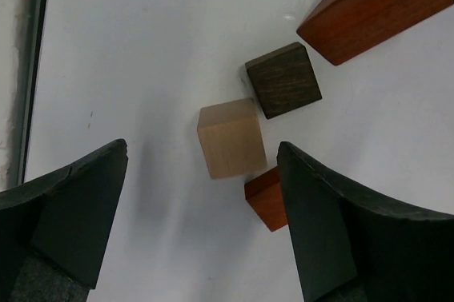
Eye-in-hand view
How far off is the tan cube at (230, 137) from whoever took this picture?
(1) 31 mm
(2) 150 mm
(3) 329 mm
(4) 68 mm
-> (2) 150 mm
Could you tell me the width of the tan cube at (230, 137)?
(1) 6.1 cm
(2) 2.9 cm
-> (2) 2.9 cm
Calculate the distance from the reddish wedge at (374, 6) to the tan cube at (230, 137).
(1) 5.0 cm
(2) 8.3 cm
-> (2) 8.3 cm
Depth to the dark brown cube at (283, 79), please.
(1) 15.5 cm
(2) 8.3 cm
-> (1) 15.5 cm
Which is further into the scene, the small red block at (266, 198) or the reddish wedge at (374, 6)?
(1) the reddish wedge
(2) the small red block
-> (2) the small red block
